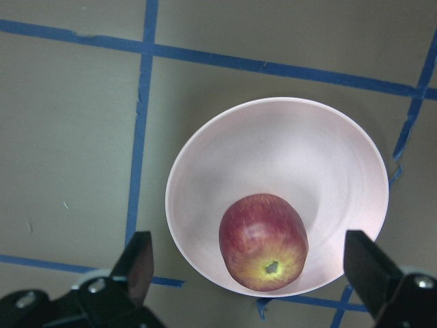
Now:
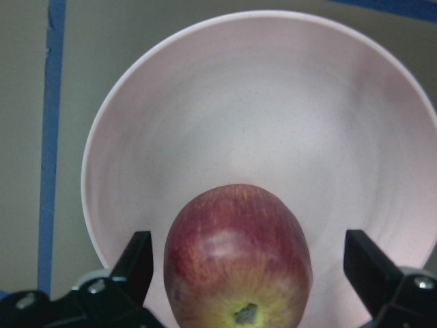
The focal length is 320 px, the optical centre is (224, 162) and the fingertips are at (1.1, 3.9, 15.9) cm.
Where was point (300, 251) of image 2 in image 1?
[301, 232]
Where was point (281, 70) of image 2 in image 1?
[286, 124]
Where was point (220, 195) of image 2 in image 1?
[252, 202]
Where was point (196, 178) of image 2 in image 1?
[233, 190]
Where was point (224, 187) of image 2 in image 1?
[253, 196]
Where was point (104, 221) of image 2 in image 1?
[176, 219]
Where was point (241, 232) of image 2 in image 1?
[268, 223]
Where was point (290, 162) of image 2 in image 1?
[293, 178]
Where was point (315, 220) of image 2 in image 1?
[309, 213]
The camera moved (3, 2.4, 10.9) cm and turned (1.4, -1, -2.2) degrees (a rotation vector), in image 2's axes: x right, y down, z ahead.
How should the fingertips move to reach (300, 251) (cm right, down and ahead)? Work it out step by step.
Same point in image 1: (301, 232)
Lens distortion: small
With the camera's turn undone = (301, 232) rotated by (-1.4, 1, 2.2) degrees = (304, 244)
Disparity in y = 244 - 251 = -7 px, too small to triangulate
Depth ≈ 14.8 cm
Right of the camera = (x - centre x) × depth / focal length = (300 - 224) × 14.8 / 320 = 3.5 cm
Down from the camera = (y - centre y) × depth / focal length = (251 - 162) × 14.8 / 320 = 4.1 cm
From the fingertips = (right, down, depth) - fingertips = (3.5, 4.1, 14.8) - (1.1, 3.9, 15.9) = (2.4, 0.2, -1.1) cm
Would the fingertips close on that exact spot? maybe
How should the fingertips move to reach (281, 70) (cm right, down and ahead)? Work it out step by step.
Same point in image 1: (286, 124)
Lens distortion: small
With the camera's turn undone = (286, 124) rotated by (-1.4, 1, 2.2) degrees = (293, 134)
Disparity in y = 134 - 70 = 64 px
Pixels from centre = 134 - 162 = -28 px
Depth = (focal length × move down - pixels from centre × move ahead) / disparity = (320 × 2.4 - (-28) × 10.9) / 64 = (768 - (-305.2)) / 64 = 1073.2 / 64 = 16.8 cm
Right of the camera = (x - centre x) × depth / focal length = (281 - 224) × 16.8 / 320 = 3.0 cm
Down from the camera = (y - centre y) × depth / focal length = (70 - 162) × 16.8 / 320 = -4.8 cm
From the fingertips = (right, down, depth) - fingertips = (3.0, -4.8, 16.8) - (1.1, 3.9, 15.9) = (1.9, -8.7, 0.9) cm
Would the fingertips close on that exact spot? no
